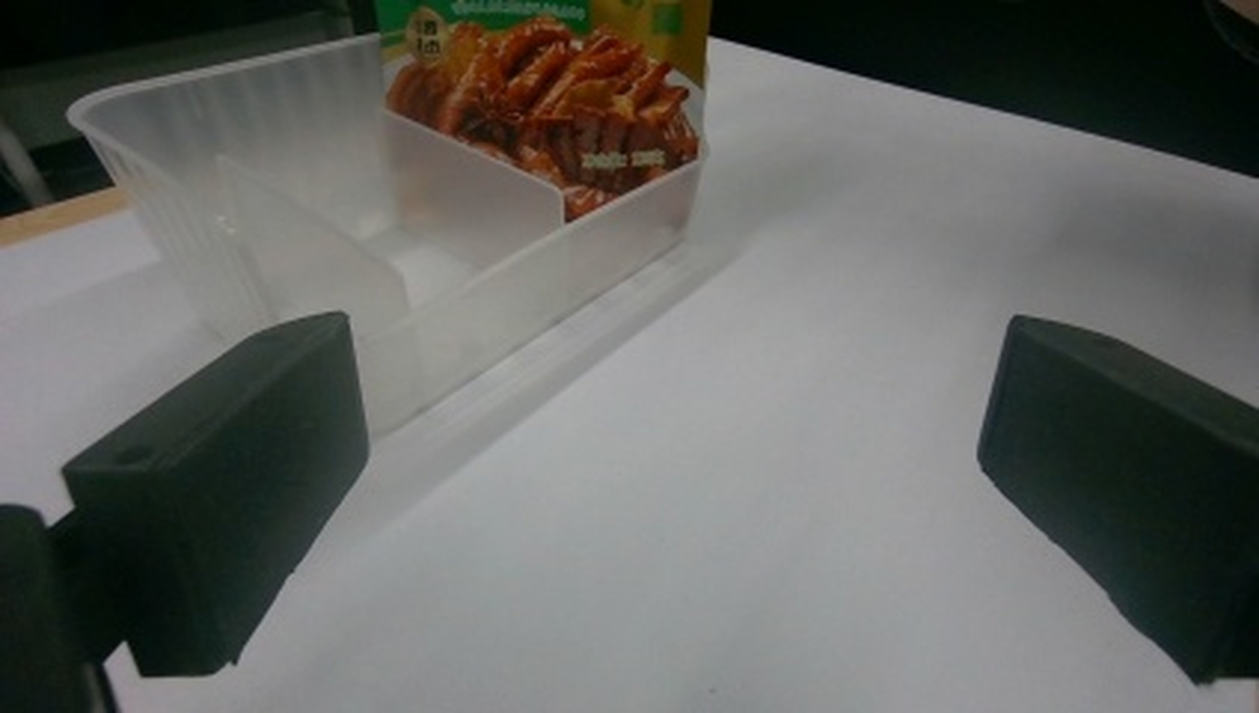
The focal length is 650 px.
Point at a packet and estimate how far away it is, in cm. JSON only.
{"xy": [556, 81], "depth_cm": 31.0}
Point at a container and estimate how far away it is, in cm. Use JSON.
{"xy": [354, 245], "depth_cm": 22.3}
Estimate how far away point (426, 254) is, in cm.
32.3
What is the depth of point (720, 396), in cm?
26.5
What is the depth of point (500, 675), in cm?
17.7
